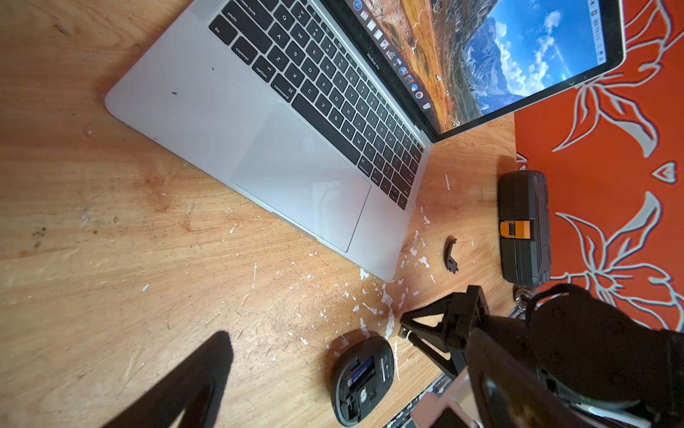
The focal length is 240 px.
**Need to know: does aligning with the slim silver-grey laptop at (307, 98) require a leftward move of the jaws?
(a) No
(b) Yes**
b

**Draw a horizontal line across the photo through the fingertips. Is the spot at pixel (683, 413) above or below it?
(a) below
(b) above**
a

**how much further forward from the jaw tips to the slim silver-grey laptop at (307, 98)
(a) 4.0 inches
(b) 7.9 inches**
b

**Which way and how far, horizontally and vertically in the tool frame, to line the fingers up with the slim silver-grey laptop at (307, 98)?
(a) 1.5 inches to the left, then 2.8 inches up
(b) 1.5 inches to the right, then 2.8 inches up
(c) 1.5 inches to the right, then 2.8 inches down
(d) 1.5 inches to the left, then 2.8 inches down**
a

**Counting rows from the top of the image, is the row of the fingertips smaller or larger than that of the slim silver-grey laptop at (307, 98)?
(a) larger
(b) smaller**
a

